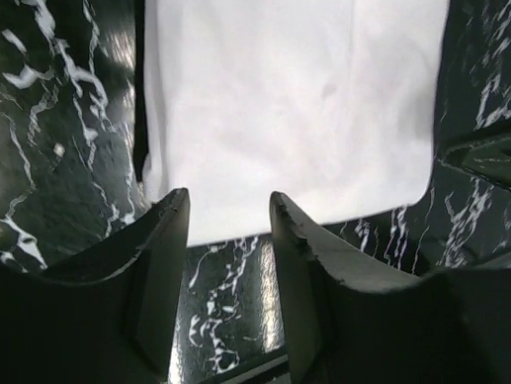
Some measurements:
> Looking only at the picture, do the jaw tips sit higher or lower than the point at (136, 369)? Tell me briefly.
In the picture, the jaw tips appear higher than the point at (136, 369).
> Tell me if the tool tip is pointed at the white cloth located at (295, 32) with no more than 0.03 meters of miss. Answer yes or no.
No
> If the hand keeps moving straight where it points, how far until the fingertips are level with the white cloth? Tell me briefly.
Approx. 0.149 meters.
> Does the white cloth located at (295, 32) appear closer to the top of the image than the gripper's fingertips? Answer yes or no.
Yes.
